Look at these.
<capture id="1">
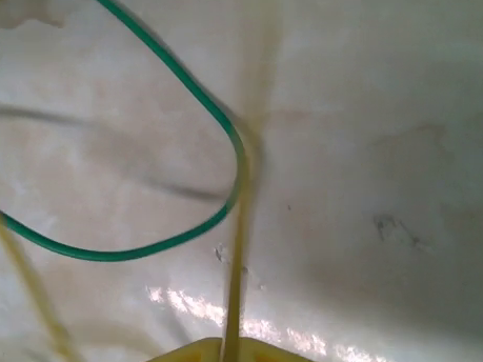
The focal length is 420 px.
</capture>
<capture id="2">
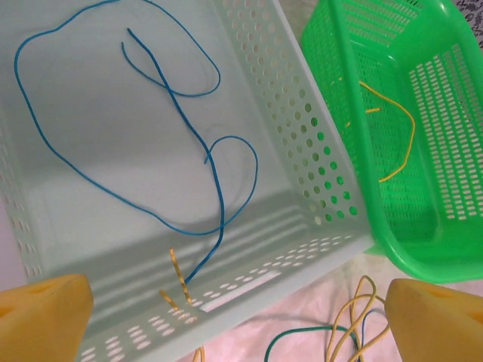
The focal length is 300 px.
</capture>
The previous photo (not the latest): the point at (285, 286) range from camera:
5.1 inches
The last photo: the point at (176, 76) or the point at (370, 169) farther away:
the point at (176, 76)
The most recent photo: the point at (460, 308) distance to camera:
2.8 inches
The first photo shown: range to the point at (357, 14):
4.6 inches
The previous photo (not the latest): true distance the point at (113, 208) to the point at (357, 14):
4.0 inches
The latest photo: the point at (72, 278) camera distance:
3.4 inches
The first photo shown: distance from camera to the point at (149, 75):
5.6 inches
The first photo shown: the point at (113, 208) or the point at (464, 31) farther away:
the point at (113, 208)
